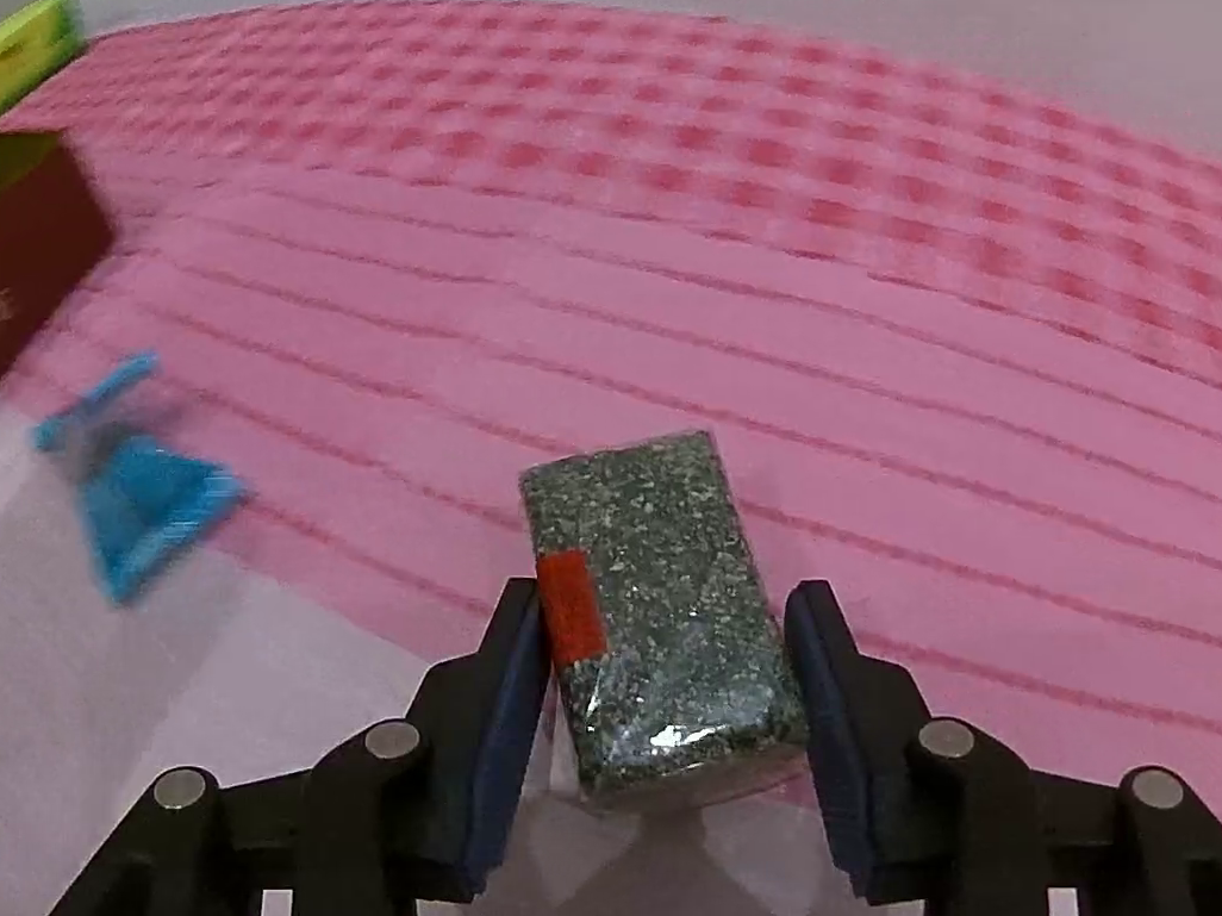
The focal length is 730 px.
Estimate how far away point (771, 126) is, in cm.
23.9
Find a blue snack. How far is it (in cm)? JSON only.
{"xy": [142, 492], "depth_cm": 13.5}
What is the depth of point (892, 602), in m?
0.135
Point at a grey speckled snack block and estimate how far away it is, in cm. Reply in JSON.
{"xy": [660, 558], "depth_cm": 10.9}
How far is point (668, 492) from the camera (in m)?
0.116
